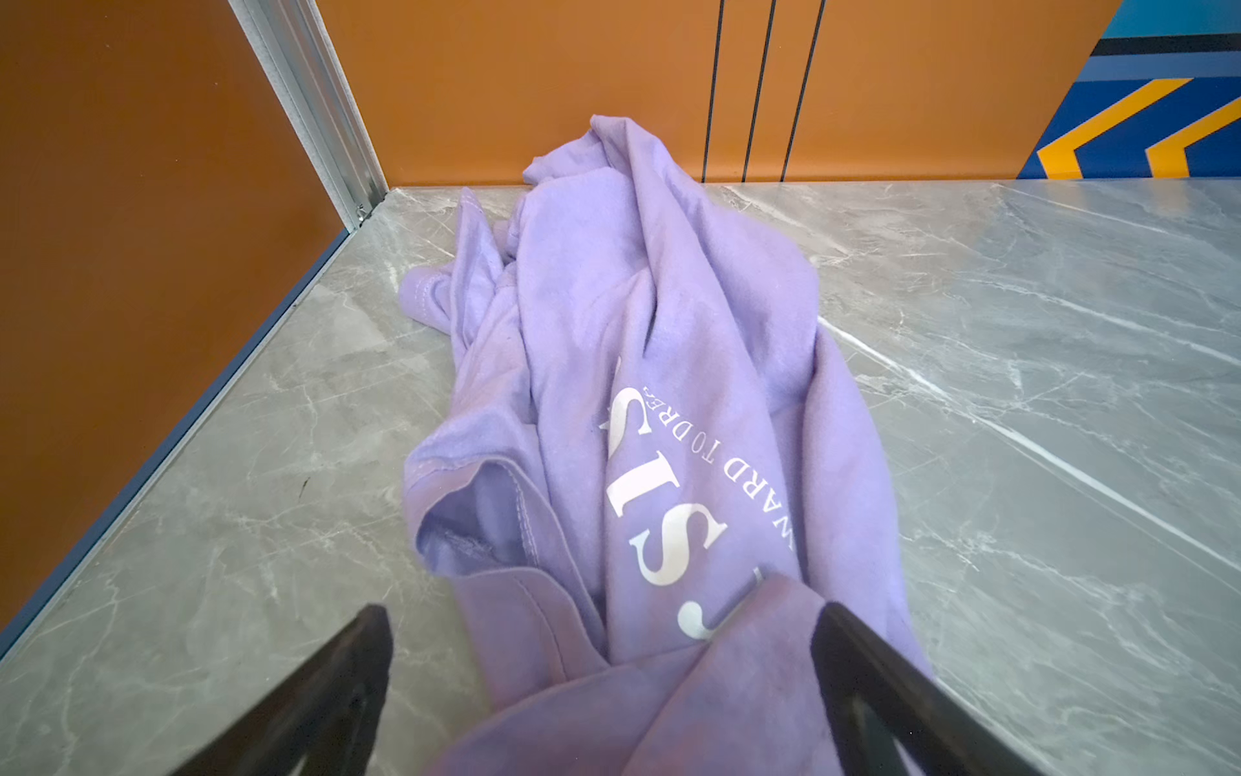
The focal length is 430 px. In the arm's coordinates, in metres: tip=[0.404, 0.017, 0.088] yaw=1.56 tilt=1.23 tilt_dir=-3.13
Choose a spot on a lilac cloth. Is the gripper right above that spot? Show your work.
Lilac cloth: pixel (648, 489)
Going straight down, the gripper lands at: (612, 685)
Offset right in the image ≈ 0.014 m
Offset up in the image ≈ 0.059 m
Image right, in the arm's axes = (cos(yaw), sin(yaw)) = (cos(1.56), sin(1.56)) = (0.011, 1.000)
Image up, in the arm's axes = (-sin(yaw), cos(yaw)) = (-1.000, 0.011)
Move = offset right × image right + offset up × image up = 0.014 × (0.011, 1.000) + 0.059 × (-1.000, 0.011) = (-0.059, 0.015) m
Goal = tip + move = (0.404, 0.017) + (-0.059, 0.015) = (0.345, 0.032) m
Distance to move = √((-0.059)² + 0.015²) = 0.061 m
Lined up (within 0.02 m)? 0.061 ≥ 0.02, so no
